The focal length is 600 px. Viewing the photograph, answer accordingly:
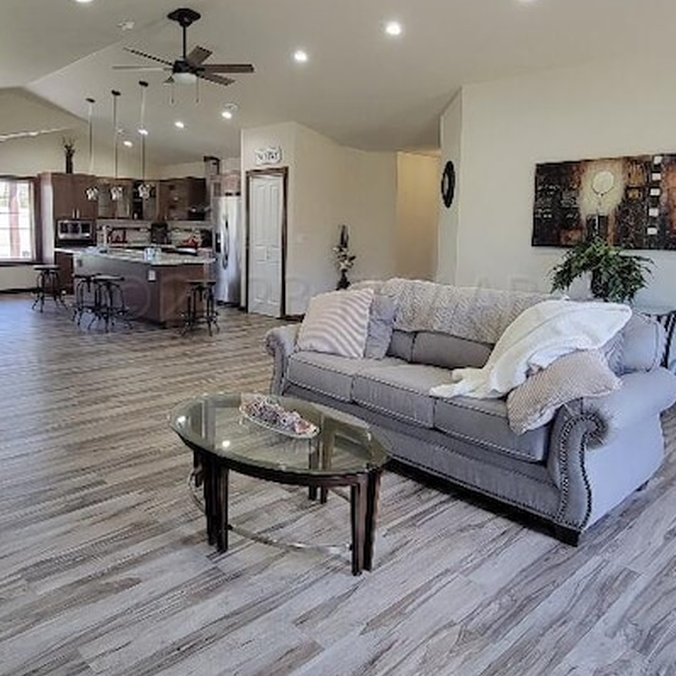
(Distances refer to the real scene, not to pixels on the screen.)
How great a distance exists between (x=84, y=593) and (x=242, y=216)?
23.6 ft

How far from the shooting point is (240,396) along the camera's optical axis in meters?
3.09

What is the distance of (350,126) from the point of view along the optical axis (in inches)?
303

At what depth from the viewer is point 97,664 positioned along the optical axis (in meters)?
1.94

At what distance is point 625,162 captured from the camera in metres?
4.83

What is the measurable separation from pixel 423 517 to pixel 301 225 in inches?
233

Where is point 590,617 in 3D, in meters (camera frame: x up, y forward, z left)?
(-0.99, 2.25, -0.90)

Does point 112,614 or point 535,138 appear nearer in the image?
point 112,614

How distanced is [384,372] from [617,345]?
1.22 m

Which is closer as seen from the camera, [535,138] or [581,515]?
[581,515]

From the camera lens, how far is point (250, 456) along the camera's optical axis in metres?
2.40

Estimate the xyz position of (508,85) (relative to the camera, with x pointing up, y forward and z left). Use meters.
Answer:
(2.34, 5.45, -1.58)

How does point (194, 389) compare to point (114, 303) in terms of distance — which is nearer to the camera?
point (194, 389)

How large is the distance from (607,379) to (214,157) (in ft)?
30.7

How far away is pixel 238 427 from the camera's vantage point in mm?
2718

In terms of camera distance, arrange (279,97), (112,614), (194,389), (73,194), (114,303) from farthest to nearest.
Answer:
(73,194), (114,303), (279,97), (194,389), (112,614)

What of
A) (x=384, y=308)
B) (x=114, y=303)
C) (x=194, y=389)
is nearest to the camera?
(x=384, y=308)

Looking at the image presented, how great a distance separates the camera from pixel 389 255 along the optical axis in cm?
941

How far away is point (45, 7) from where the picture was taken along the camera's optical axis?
13.8ft

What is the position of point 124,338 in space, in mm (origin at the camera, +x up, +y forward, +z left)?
(9, 6961, 2485)

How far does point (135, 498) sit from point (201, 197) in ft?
29.7

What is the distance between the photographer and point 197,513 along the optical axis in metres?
2.89

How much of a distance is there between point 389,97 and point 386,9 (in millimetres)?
1811
